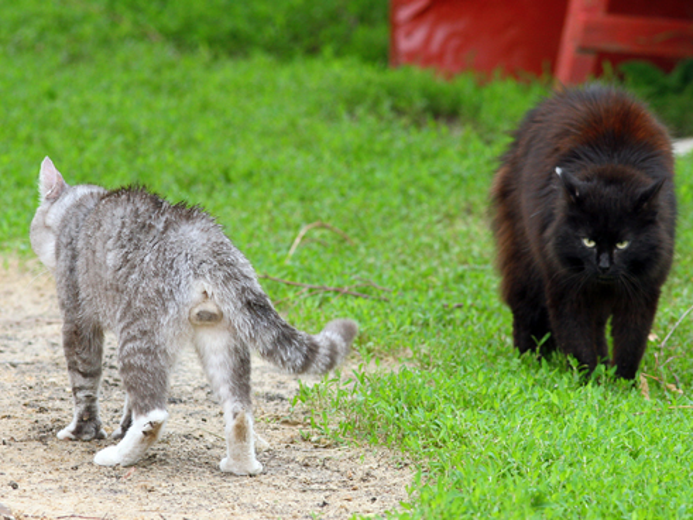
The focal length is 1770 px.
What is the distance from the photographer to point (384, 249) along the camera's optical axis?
46.2ft

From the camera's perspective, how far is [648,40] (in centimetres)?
2118

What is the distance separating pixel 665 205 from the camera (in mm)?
9483

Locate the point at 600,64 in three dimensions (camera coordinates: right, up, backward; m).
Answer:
(3.26, 2.51, -22.73)

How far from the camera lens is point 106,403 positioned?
9171 mm

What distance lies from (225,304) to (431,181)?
9.53m

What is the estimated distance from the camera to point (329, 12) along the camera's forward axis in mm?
25720

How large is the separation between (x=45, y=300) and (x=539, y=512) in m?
6.34

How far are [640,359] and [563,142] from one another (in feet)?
4.29

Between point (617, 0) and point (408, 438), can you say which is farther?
point (617, 0)

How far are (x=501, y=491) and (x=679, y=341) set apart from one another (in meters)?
4.98

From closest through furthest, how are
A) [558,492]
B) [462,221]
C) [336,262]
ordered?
[558,492] → [336,262] → [462,221]

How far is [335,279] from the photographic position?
40.8 feet

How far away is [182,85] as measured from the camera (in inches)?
840

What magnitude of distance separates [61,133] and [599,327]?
360 inches

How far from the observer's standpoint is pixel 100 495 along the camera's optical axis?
22.4 feet

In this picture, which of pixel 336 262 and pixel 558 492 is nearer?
pixel 558 492

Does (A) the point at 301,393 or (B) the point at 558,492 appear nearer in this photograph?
(B) the point at 558,492

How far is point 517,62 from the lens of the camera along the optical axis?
918 inches

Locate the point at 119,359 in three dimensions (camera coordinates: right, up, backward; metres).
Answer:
(-0.93, -0.41, -7.28)

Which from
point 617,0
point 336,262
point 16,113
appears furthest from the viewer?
point 617,0

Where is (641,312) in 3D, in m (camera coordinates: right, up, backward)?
(1.60, -0.29, -9.58)

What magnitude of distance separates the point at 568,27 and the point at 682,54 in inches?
65.4
